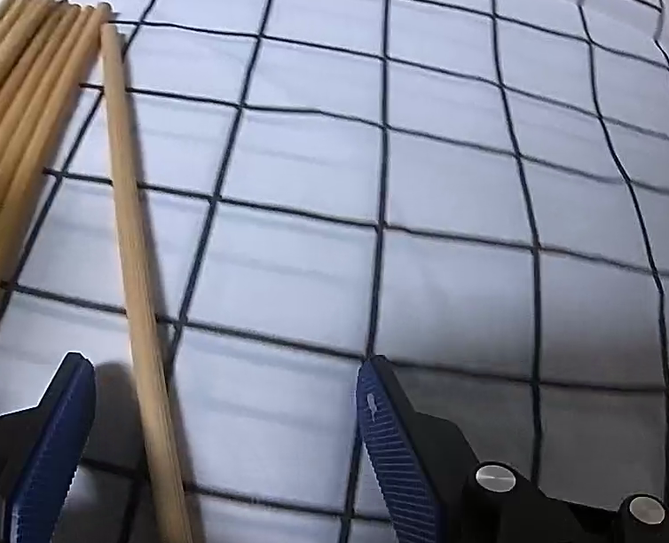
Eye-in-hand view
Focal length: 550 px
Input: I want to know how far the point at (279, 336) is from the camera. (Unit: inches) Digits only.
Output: 5.2
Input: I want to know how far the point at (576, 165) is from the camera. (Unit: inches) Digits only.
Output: 7.1
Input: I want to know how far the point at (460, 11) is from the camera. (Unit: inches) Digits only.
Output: 8.2
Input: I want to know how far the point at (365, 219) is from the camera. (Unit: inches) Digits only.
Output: 6.0
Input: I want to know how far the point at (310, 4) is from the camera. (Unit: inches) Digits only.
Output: 7.8
